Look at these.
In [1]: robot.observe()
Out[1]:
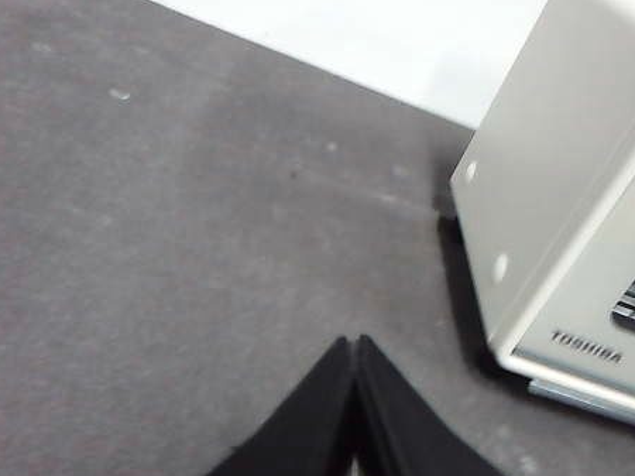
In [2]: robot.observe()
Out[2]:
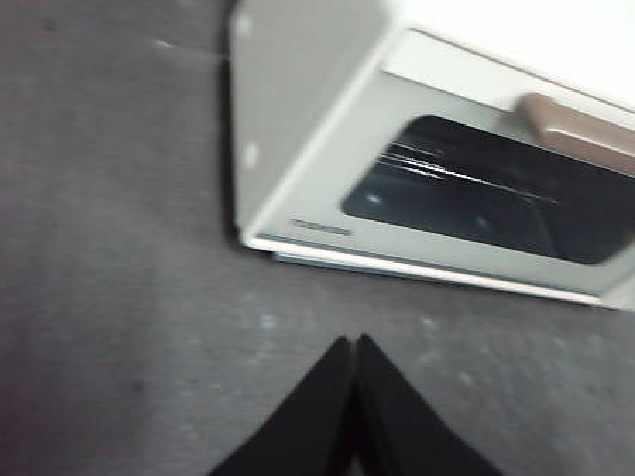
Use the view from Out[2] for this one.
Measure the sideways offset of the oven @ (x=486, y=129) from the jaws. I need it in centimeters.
right 6.5 centimetres
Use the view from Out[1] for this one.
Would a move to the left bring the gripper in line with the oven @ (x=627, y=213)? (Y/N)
N
